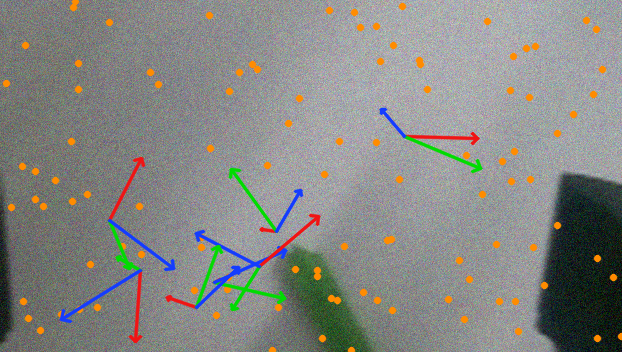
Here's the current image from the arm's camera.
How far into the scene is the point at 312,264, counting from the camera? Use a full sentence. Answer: From the lens, the point at 312,264 is about 13.4 cm away.
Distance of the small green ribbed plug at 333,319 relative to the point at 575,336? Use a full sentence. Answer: The direct distance between the point at 575,336 and the small green ribbed plug at 333,319 works out to 4.6 cm.
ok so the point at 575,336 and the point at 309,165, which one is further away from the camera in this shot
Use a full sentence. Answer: For the point at 575,336 versus the point at 309,165, the deeper object is the point at 309,165.
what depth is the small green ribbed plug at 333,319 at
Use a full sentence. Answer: The camera sees the small green ribbed plug at 333,319 at a depth of 13.2 cm.
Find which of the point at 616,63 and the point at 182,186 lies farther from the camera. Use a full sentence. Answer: As for the point at 616,63 and the point at 182,186, the farther away is the point at 616,63.
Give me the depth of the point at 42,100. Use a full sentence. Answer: The point at 42,100 appears at a camera distance of 13.6 cm.
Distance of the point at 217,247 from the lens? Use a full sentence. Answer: From the viewpoint of this photo, the point at 217,247 is 13.5 cm away.
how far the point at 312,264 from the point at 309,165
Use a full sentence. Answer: The segment joining the point at 312,264 and the point at 309,165 has a length of 2.1 cm.
